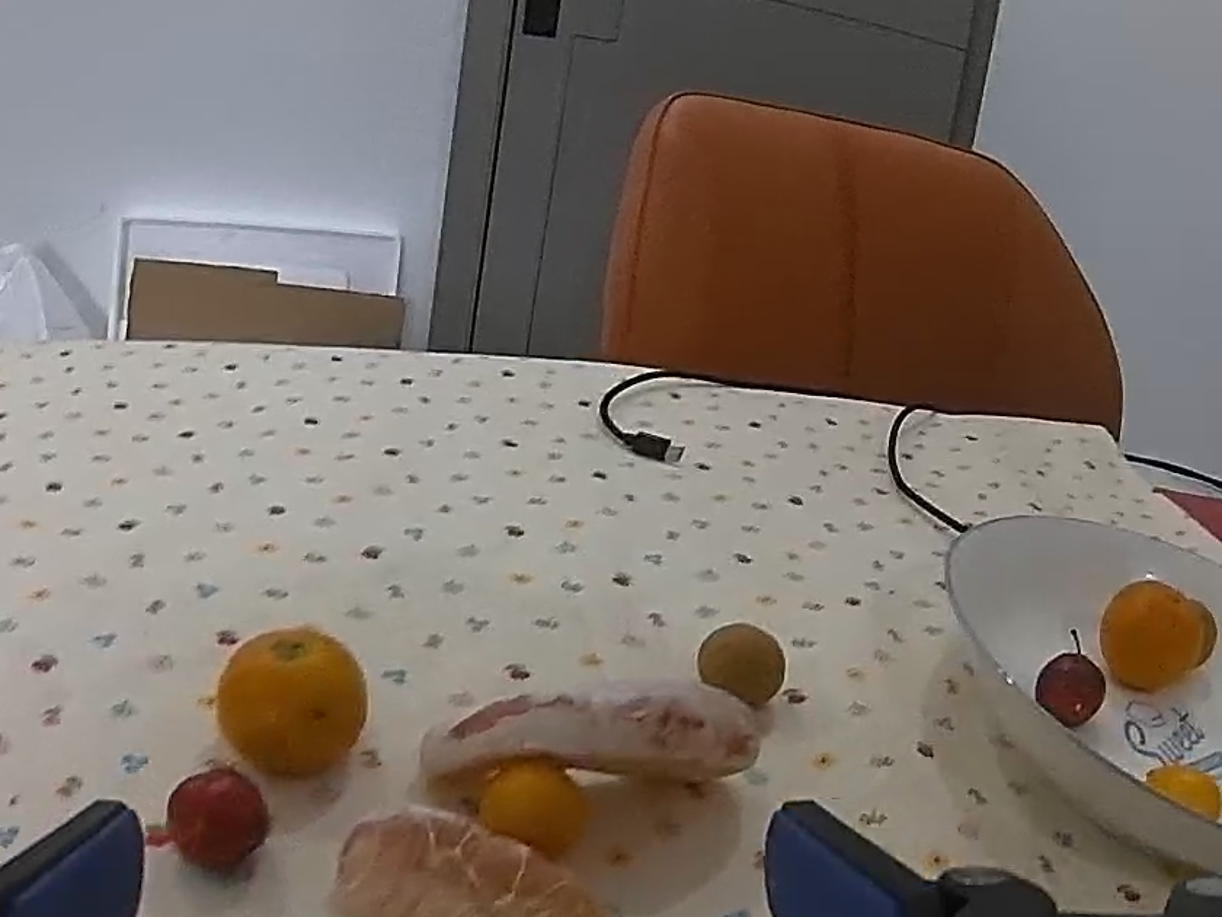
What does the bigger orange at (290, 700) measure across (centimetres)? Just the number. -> 3.8
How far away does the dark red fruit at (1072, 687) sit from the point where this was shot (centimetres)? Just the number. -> 31.6
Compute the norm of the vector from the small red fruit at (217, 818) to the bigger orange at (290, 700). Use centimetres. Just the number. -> 3.8
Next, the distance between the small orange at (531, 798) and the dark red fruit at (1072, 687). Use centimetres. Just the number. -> 19.7
